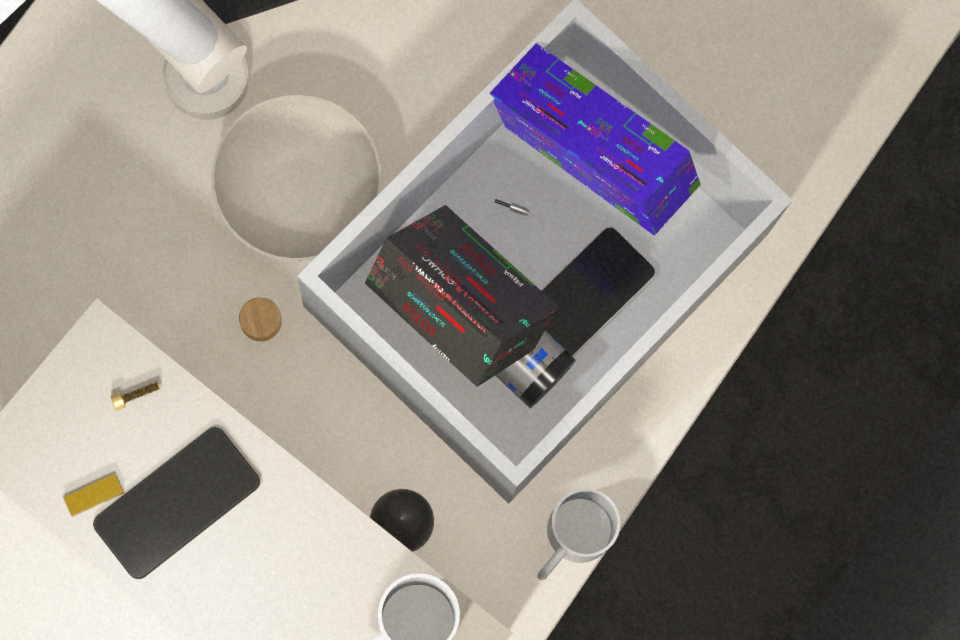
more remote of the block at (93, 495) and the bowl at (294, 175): the bowl
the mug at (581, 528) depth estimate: 2.59m
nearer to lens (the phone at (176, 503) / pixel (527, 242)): the phone at (176, 503)
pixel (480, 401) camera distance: 2.61m
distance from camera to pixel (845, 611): 3.26m
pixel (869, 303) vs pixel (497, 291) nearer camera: pixel (497, 291)
